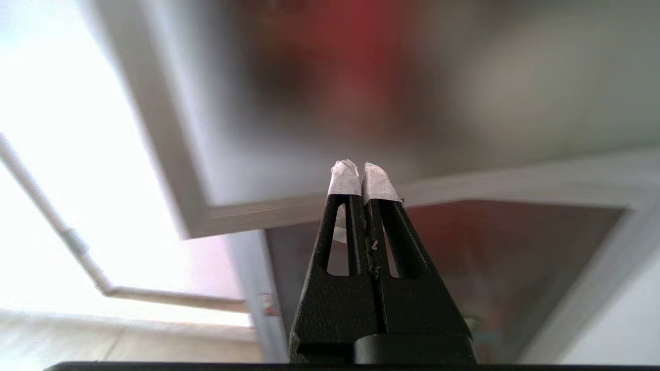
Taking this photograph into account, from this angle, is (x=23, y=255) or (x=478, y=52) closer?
(x=478, y=52)

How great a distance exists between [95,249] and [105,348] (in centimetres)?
43.0

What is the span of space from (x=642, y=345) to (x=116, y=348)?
146.8 centimetres

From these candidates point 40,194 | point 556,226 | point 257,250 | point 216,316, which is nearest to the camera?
point 556,226

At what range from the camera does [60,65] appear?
2.171 feet

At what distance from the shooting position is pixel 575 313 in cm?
56.3

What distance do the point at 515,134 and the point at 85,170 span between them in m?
0.939

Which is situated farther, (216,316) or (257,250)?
(216,316)

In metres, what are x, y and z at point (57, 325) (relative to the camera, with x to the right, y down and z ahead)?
(-1.044, 0.538, 1.270)

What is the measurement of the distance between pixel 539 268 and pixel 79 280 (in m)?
1.318

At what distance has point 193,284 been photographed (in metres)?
1.086

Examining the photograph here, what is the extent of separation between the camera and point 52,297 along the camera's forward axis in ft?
3.956

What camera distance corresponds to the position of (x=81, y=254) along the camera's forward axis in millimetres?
1045

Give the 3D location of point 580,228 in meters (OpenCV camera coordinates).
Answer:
(0.343, 0.059, 0.454)

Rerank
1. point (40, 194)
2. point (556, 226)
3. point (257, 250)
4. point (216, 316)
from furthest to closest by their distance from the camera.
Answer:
point (216, 316), point (40, 194), point (257, 250), point (556, 226)

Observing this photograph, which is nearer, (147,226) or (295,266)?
(295,266)

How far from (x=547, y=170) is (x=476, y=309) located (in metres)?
0.323

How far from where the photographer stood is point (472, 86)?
36.2 cm

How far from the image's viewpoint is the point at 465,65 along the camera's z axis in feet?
1.153

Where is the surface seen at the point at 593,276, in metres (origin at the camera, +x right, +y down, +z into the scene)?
(0.400, 0.139, 0.504)

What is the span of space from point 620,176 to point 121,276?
131.5 cm

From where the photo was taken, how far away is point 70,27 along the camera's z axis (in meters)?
0.612

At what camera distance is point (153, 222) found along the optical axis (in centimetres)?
91.7
